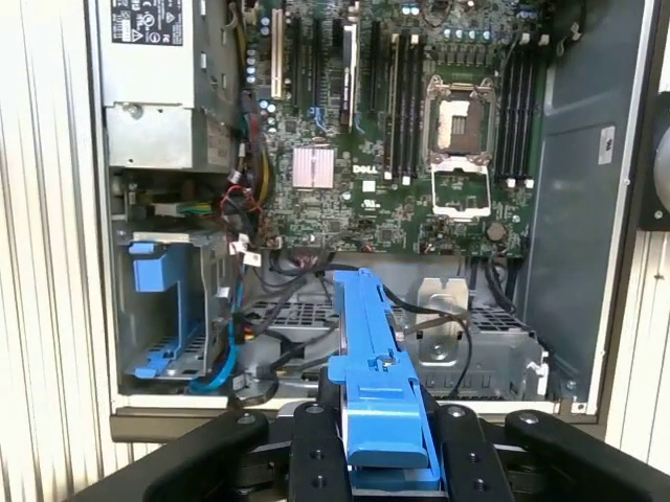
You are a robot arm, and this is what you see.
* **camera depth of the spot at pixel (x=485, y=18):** 42.8 cm
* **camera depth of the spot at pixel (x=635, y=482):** 7.8 cm
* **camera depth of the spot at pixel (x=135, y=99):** 29.6 cm
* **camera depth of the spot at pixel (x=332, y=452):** 8.6 cm
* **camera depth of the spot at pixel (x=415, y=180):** 45.6 cm
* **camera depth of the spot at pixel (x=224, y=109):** 38.2 cm
